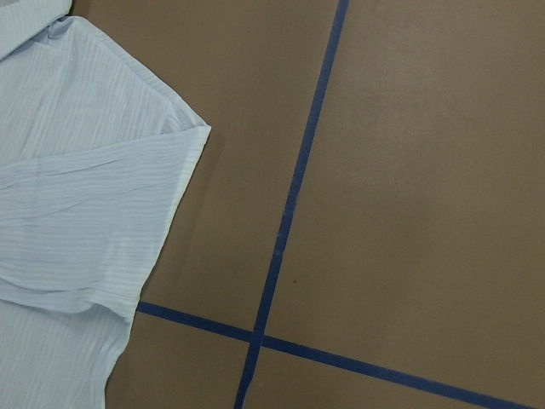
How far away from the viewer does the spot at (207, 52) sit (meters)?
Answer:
0.403 m
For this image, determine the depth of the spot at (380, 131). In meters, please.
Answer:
0.374 m
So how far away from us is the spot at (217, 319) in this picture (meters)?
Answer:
0.356 m
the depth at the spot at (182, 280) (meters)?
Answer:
0.365 m
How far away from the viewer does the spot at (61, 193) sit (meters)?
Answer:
0.388 m
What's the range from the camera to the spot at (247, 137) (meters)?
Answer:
0.384 m
